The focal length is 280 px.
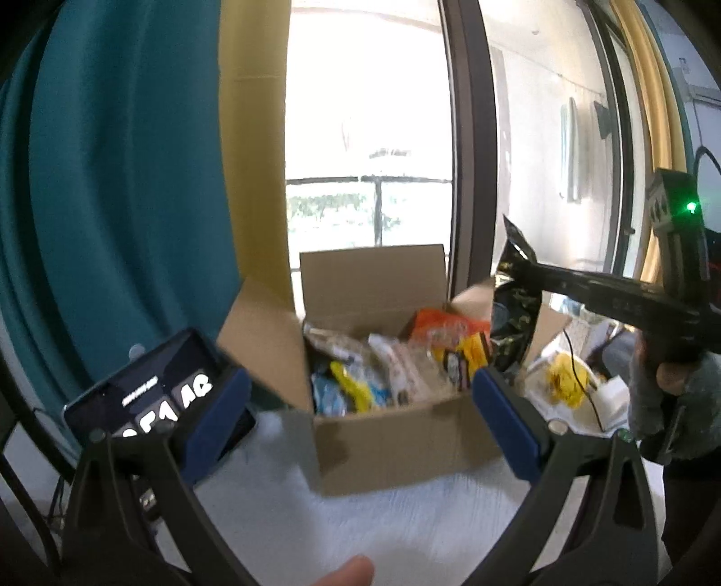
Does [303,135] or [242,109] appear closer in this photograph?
[242,109]

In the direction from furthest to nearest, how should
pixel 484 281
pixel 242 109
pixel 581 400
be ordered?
pixel 484 281 > pixel 581 400 > pixel 242 109

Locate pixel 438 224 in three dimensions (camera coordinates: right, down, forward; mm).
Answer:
(657, -551, 2152)

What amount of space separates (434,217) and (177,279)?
209.3 cm

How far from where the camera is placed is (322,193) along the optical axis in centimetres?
176.4

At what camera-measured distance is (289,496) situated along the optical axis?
270 mm

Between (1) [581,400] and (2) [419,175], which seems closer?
(1) [581,400]

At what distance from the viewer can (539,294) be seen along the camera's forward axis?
194 millimetres

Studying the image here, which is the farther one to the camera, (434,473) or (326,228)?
(326,228)

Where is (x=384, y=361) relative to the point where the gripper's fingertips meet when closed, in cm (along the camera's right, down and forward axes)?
(3.4, 5.5, 21.8)

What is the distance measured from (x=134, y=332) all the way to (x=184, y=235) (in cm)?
14.8

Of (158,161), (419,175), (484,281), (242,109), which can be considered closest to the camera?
(158,161)

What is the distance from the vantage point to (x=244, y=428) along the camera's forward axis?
1.120ft

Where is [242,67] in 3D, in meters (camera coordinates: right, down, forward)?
(-0.133, -0.257, 0.218)

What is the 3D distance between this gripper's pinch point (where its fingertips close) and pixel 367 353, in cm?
24.1

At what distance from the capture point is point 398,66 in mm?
1563

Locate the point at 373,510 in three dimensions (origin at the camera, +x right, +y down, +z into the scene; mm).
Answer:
(18, 262, 255)

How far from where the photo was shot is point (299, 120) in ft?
5.10

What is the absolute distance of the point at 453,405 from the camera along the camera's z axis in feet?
0.88

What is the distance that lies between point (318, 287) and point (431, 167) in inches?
74.63

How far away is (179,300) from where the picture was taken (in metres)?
0.30

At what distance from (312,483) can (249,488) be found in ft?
0.27

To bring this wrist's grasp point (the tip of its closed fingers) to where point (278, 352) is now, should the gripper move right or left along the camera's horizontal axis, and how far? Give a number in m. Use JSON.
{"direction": "left", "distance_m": 0.091}

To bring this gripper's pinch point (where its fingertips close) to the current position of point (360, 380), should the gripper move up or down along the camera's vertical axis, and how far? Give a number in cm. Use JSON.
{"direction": "down", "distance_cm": 7.1}

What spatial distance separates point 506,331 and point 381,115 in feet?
6.52

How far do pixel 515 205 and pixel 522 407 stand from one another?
96.01 inches

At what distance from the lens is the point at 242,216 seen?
317 millimetres
